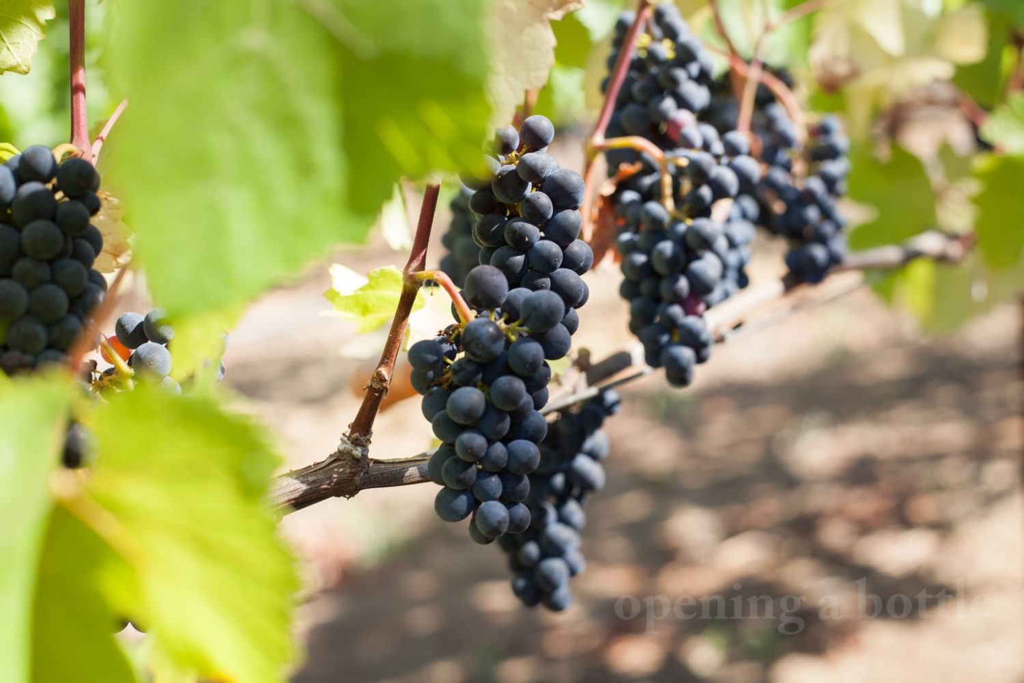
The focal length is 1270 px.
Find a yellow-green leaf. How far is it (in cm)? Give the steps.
Pixel: (366, 295)
Endpoints: (325, 292), (424, 302)
Size in pixels = √((424 - 325)² + (302 - 292)²) = 100 px
Real size ≈ 3.9 cm
Depth = focal length × real size / size in pixels = 1270 × 3.9 / 100 = 49.5 cm
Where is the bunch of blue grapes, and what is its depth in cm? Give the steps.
Pixel: (504, 334)
Endpoints: (470, 537), (544, 119)
Size in pixels = √((544 - 470)² + (537 - 119)²) = 424 px
Real size ≈ 14.7 cm
Depth = focal length × real size / size in pixels = 1270 × 14.7 / 424 = 44.0 cm
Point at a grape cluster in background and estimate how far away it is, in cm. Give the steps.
Pixel: (559, 505)
Endpoints: (530, 605), (598, 394)
Size in pixels = √((598 - 530)² + (605 - 394)²) = 222 px
Real size ≈ 9.8 cm
Depth = focal length × real size / size in pixels = 1270 × 9.8 / 222 = 56.1 cm
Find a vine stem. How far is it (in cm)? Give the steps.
Pixel: (626, 359)
Endpoints: (272, 503), (969, 237)
Size in pixels = √((969 - 272)² + (503 - 237)²) = 746 px
Real size ≈ 34.7 cm
Depth = focal length × real size / size in pixels = 1270 × 34.7 / 746 = 59.1 cm
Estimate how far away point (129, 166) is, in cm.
34.5
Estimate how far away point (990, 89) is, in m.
0.781
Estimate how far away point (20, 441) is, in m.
0.346
